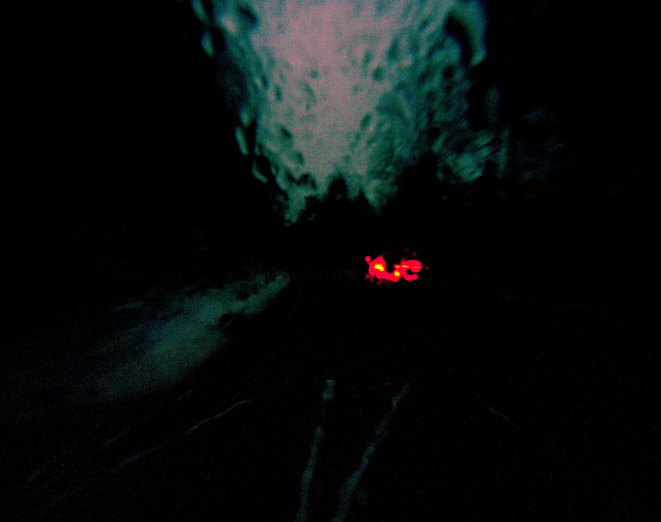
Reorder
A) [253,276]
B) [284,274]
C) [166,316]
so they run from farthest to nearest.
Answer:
[284,274], [253,276], [166,316]

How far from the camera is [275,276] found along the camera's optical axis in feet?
70.2

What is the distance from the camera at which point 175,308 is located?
5608mm

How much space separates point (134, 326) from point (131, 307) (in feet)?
2.14

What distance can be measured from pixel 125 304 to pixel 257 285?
8.40 meters

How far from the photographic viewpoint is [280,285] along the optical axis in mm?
16054

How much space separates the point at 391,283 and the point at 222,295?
229 inches

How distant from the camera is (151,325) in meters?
4.65

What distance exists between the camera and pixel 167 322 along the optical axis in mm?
5043

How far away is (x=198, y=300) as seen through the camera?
6.63m

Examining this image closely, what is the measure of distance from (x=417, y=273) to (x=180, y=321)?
7.06m

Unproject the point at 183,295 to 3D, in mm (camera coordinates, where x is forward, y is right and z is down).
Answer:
(6410, -4093, 888)

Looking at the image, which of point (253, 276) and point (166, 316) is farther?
point (253, 276)

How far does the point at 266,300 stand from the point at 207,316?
379 centimetres

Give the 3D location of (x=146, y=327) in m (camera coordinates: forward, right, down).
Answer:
(4.50, -3.59, 1.24)

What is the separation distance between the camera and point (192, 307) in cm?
610

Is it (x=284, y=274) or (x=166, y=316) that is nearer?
(x=166, y=316)

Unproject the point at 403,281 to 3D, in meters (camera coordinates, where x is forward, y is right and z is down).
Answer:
(8.03, 2.49, 0.60)

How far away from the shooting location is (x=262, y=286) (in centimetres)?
1355

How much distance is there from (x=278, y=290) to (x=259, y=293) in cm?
147

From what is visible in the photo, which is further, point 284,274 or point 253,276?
point 284,274

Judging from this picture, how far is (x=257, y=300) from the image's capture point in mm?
9844

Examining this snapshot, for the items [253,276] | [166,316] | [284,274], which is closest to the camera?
[166,316]
